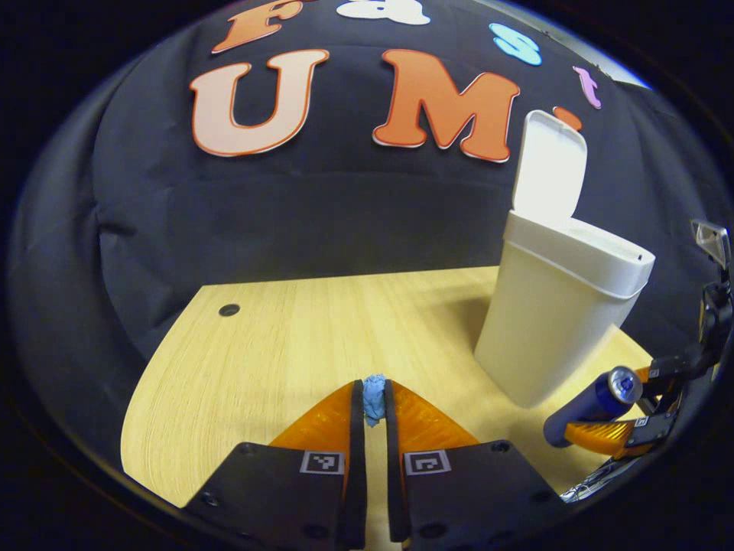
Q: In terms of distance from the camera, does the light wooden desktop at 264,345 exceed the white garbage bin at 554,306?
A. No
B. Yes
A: B
